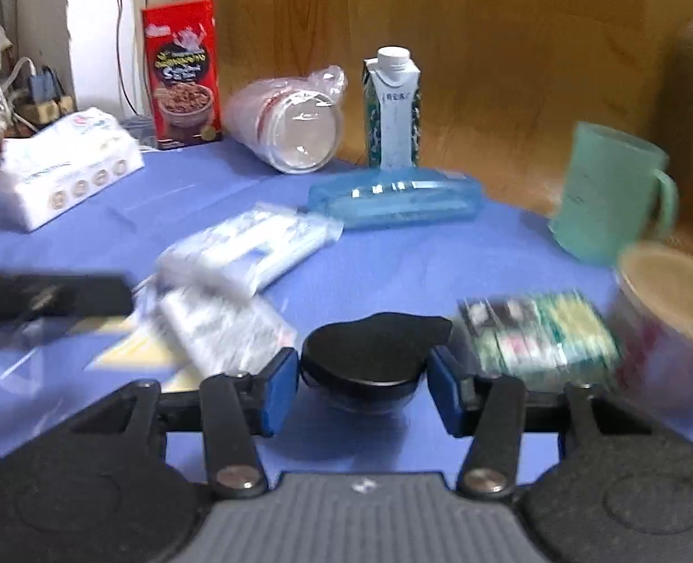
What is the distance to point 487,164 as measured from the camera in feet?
1.343

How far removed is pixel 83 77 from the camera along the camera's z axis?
0.566 meters

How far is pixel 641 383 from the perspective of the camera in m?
0.157

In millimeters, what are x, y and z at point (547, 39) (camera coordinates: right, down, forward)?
(195, -233, 323)

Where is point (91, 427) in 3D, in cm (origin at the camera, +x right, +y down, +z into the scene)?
(-5.1, 3.0, 6.9)

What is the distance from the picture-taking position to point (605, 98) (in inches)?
12.57

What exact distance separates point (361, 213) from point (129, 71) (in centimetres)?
64.1

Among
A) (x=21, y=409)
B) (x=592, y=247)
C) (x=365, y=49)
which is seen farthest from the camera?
(x=365, y=49)

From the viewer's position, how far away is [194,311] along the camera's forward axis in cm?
20.0

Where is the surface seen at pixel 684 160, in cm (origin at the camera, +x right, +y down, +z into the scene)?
(30.7, -10.5, 27.7)

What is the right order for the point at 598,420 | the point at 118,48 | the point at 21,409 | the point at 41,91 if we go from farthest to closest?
1. the point at 118,48
2. the point at 41,91
3. the point at 21,409
4. the point at 598,420

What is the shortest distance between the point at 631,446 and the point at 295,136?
1.197 ft

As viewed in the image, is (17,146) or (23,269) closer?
(23,269)

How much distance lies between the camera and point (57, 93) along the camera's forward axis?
545 mm

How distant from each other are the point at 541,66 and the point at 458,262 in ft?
0.810

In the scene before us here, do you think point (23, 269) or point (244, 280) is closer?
point (244, 280)

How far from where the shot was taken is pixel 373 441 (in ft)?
0.505

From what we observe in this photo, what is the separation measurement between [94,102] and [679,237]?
0.870 m

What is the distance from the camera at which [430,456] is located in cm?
14.7

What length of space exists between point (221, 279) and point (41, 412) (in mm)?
116

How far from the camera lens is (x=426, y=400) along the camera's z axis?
6.20 inches

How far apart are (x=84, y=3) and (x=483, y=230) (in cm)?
72.9

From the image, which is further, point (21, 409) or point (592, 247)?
point (592, 247)
